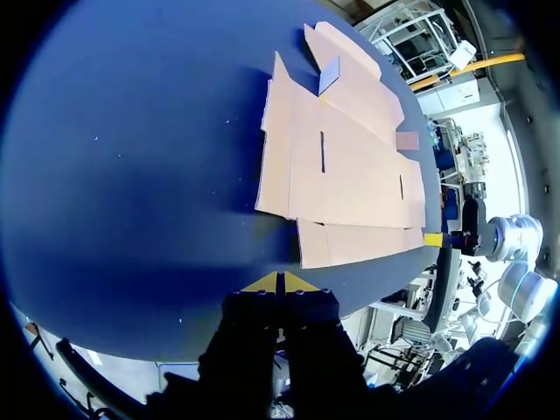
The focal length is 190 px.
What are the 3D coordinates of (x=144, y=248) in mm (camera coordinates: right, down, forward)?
(-83, 26, 88)

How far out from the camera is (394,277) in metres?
0.24

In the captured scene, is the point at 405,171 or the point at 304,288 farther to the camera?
the point at 405,171

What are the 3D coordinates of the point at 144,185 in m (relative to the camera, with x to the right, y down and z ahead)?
(-0.085, -0.013, 0.092)

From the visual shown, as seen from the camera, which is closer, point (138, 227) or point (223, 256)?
point (138, 227)

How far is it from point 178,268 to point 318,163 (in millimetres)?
141

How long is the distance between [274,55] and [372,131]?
0.17 meters

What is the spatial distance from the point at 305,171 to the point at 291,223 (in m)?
0.05

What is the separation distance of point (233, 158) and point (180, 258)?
76 millimetres

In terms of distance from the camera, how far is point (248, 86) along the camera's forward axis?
135mm

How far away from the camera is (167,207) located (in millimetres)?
99

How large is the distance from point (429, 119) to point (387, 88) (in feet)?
12.06

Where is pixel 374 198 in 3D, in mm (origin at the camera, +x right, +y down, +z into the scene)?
(116, -9, 209)

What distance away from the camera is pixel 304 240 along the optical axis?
0.404 feet

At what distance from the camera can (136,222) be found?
0.285ft

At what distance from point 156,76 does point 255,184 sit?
0.406ft

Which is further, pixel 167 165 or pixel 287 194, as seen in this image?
pixel 287 194

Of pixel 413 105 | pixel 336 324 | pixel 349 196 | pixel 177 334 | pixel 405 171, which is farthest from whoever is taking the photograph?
pixel 413 105

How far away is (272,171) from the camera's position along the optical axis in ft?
0.36

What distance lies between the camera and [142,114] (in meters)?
0.09

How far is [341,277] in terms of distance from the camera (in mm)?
171

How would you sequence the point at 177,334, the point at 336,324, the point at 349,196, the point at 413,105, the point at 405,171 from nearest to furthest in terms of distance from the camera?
1. the point at 336,324
2. the point at 177,334
3. the point at 349,196
4. the point at 405,171
5. the point at 413,105

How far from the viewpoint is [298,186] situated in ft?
0.48
